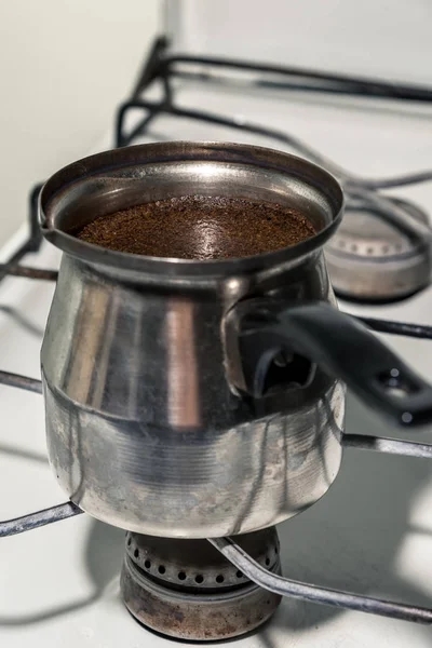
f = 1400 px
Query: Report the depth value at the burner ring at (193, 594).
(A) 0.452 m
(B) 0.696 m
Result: A
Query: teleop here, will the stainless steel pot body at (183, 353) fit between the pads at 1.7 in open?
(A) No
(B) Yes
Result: A
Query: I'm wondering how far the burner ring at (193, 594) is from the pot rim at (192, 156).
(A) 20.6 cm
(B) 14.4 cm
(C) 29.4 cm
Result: B
